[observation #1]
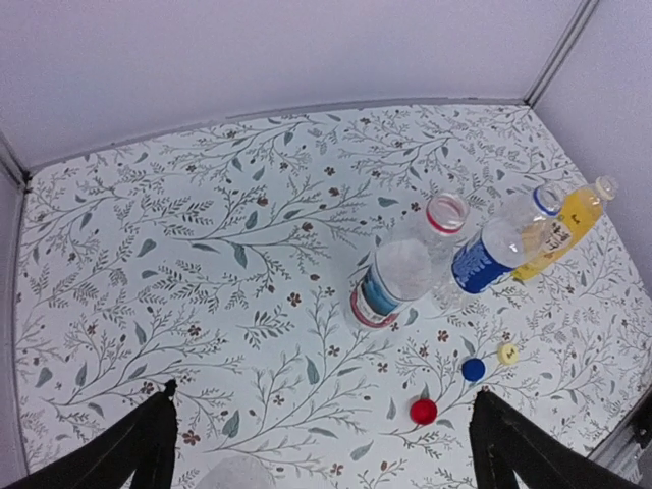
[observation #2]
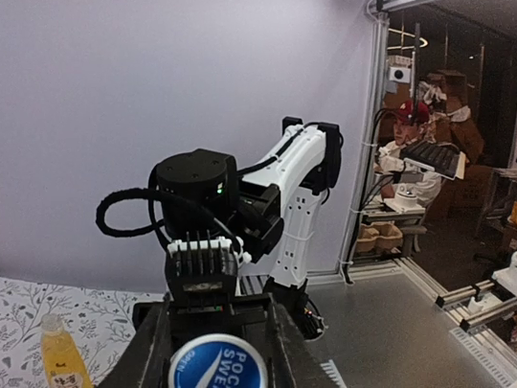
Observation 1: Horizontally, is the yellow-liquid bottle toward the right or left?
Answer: right
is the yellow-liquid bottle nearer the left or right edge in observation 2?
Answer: left
